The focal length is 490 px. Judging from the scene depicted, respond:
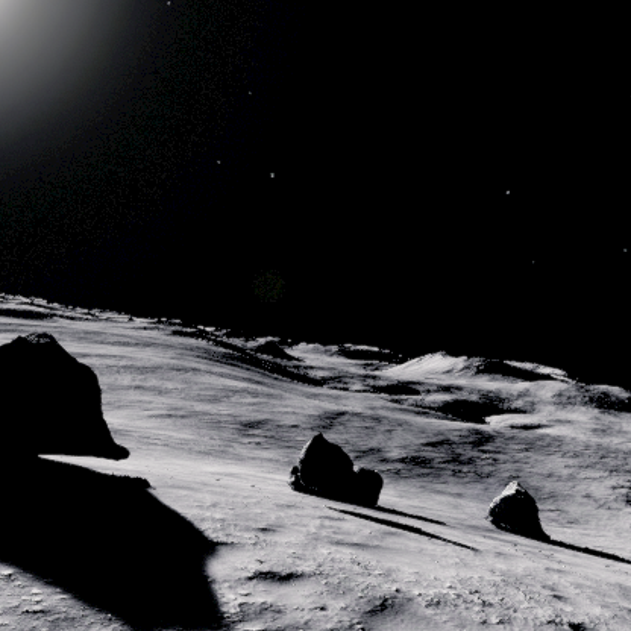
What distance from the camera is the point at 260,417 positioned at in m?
50.6

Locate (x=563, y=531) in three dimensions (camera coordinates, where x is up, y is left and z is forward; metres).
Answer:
(-13.21, -14.93, 26.35)

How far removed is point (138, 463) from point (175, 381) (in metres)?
55.2

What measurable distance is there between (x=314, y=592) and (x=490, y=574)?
3.37 metres

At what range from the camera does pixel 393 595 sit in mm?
4674

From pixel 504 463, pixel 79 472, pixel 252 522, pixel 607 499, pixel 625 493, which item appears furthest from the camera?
pixel 504 463

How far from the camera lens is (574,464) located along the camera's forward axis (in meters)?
49.4

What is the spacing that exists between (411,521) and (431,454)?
110ft

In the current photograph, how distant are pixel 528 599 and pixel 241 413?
158ft

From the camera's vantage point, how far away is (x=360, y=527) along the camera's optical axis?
27.2 feet

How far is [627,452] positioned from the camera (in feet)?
194

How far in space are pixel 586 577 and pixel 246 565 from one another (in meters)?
6.57

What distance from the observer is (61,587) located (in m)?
3.81

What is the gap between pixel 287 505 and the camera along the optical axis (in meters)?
9.12

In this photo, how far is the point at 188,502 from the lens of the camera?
769 centimetres

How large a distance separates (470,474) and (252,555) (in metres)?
39.5

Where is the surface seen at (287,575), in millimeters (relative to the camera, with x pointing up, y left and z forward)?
(-2765, 289, 4792)

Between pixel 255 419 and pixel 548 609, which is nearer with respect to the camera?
pixel 548 609

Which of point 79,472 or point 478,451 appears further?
point 478,451

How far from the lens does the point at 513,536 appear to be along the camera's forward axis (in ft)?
56.3

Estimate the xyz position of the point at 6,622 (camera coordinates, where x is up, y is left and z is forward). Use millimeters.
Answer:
(-2085, 2047, 3195)

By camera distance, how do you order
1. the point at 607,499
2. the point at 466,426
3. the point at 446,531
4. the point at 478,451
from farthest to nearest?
the point at 466,426
the point at 478,451
the point at 607,499
the point at 446,531

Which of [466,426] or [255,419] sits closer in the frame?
[255,419]
